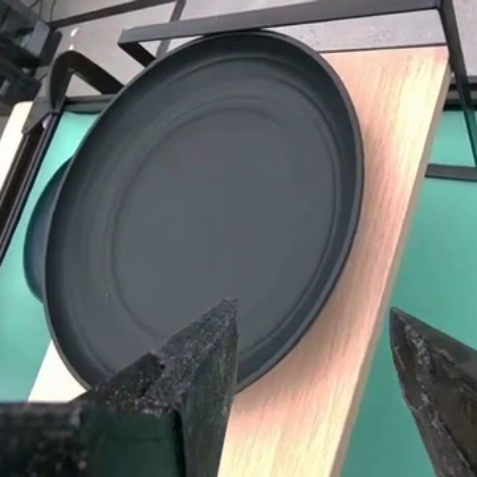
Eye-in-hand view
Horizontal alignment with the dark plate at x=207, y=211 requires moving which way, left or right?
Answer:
Left.
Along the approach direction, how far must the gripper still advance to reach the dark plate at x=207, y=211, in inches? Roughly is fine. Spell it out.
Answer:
Five inches.
